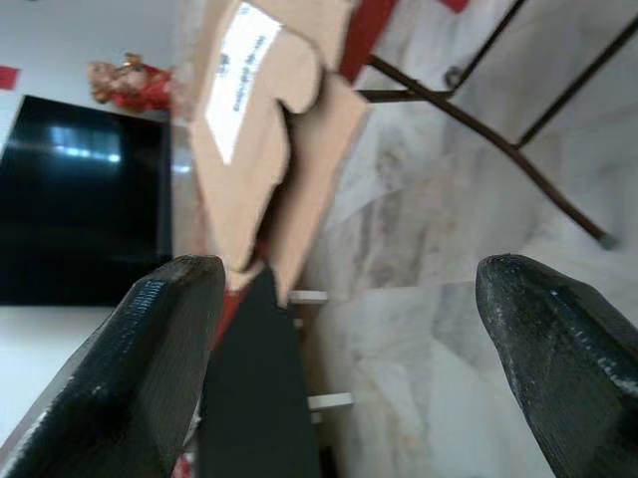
**Kindly provide the distance between the point at [582, 321] and the point at [599, 32].
A) 65 centimeters
B) 42 centimeters
C) 101 centimeters**
C)

**Tell me which of the point at [215, 295] and the point at [582, 321] sits nearer to the lens.
A) the point at [215, 295]
B) the point at [582, 321]**
B)

**Quick one: the point at [285, 20] nearer the lens than the point at [121, 307]?
A) Yes
B) No**
B)

**How far off is the point at [618, 336] from whoever took this picture?
A) 11 centimeters
B) 19 centimeters
C) 6 centimeters
D) 35 centimeters**
C)

